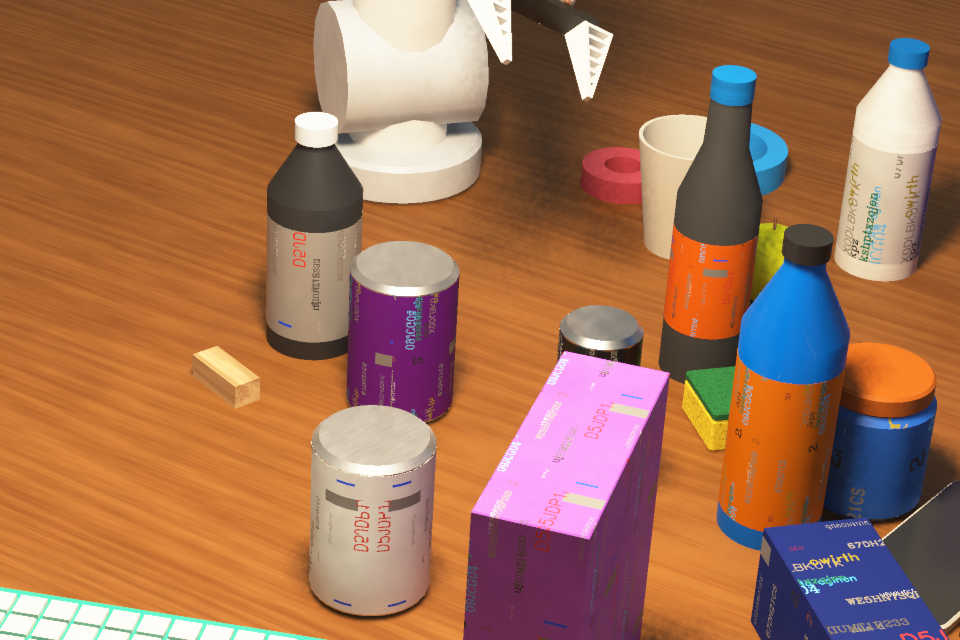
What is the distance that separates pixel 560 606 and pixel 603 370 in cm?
16.4

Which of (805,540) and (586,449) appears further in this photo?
(805,540)

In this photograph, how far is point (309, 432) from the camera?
59.79 inches

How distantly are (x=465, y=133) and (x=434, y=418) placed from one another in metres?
0.399

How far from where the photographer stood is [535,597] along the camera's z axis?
1.114m

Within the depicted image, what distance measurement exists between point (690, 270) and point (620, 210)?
11.16 inches

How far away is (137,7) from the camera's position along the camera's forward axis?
84.75 inches

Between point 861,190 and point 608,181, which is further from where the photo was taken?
point 608,181

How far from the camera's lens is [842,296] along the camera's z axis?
1726 mm

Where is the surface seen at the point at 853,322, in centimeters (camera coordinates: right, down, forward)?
(28.4, 0.2, 169.1)

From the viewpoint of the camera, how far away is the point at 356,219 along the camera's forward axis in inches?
61.61

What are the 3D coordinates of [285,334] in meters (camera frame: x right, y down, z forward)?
(-0.139, 0.010, 1.596)

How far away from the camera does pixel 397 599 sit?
1.339 m

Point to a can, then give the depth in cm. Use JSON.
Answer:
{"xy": [371, 510], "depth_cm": 130.1}

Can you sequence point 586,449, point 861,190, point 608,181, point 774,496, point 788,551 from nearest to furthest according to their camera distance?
1. point 586,449
2. point 788,551
3. point 774,496
4. point 861,190
5. point 608,181

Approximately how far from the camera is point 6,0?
215.0 centimetres

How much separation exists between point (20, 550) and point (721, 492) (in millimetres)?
446

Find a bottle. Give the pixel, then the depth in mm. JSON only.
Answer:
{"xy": [714, 236], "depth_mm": 1537}

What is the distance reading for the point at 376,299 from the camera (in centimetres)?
148.0
